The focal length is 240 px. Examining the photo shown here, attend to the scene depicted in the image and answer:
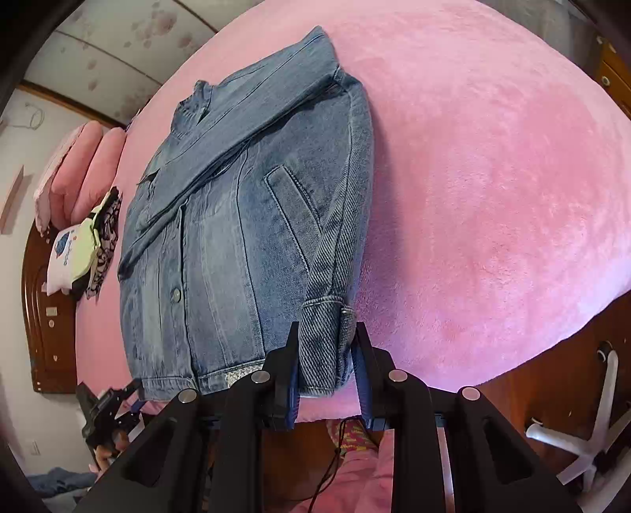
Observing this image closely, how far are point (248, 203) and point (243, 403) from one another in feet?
0.746

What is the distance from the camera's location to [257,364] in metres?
0.210

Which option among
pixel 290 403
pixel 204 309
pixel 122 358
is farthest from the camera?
pixel 122 358

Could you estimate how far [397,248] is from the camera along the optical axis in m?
0.184

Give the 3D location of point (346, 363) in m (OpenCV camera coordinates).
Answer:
(0.012, 0.041, 0.104)

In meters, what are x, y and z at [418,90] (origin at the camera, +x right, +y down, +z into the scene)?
(0.109, -0.201, 0.197)

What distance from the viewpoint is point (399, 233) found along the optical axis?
0.607ft

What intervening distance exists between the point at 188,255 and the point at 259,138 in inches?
7.23

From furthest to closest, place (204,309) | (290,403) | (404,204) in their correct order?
(204,309) > (404,204) > (290,403)

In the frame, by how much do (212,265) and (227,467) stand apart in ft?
0.828

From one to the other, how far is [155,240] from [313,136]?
34.7 centimetres

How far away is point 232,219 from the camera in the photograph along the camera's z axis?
263mm

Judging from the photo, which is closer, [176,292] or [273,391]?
[273,391]

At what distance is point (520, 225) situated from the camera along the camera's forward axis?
143mm

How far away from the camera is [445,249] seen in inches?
6.61

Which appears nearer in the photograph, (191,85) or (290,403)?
(290,403)

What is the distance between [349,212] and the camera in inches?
5.34

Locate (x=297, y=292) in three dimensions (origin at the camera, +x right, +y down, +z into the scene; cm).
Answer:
(-1.8, 1.6, 20.2)

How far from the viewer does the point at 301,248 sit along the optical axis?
0.206 meters

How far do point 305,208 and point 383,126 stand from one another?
0.118 m

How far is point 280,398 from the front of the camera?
0.072 meters

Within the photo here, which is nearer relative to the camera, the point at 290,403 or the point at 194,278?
the point at 290,403

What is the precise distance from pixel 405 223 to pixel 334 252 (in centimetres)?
9.1
